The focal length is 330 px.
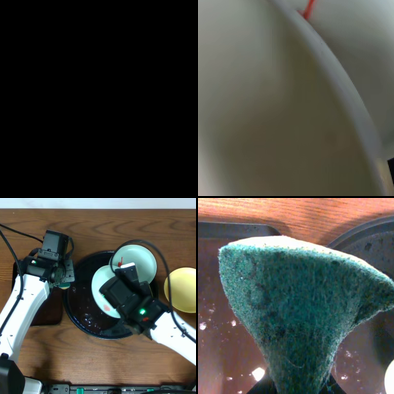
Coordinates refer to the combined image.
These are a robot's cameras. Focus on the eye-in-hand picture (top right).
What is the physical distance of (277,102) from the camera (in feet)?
0.398

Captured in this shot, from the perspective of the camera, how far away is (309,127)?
0.376ft

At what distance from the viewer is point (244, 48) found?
0.123 m

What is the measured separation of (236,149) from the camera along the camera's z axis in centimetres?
13.6

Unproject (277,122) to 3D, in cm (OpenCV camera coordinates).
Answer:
(-0.6, 0.9, 12.3)

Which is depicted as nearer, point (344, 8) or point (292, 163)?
point (292, 163)

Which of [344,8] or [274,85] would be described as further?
[344,8]

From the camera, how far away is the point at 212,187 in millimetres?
144

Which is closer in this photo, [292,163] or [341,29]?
[292,163]

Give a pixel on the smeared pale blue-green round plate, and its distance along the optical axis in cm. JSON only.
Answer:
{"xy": [212, 134], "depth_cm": 14.1}

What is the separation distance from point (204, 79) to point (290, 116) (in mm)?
38

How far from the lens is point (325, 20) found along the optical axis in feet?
0.992

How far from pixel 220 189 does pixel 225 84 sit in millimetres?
42

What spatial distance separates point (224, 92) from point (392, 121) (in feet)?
0.614

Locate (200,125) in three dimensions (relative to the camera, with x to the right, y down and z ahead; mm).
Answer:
(-36, 11, 143)

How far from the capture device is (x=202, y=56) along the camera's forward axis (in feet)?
0.438

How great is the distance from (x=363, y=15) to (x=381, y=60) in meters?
0.043

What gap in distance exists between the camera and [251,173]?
5.23 inches
